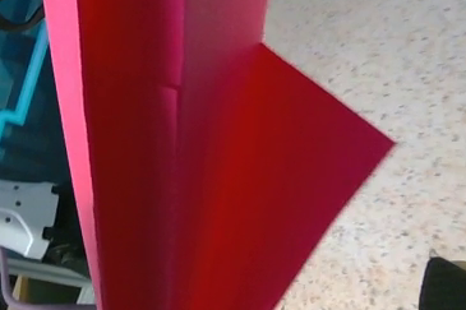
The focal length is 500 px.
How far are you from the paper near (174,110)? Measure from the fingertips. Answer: Close to 0.034 metres.
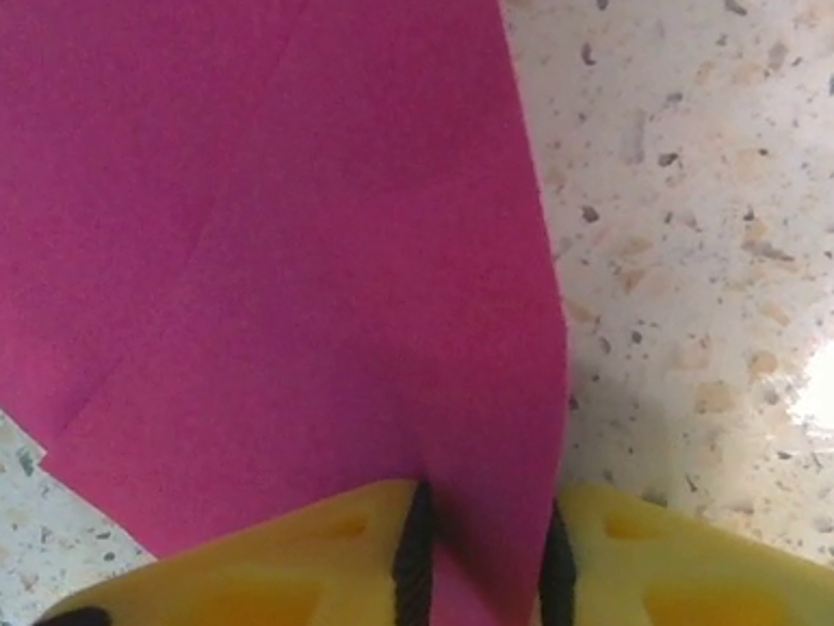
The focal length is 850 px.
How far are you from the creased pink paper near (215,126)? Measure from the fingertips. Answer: Close to 0.052 metres.
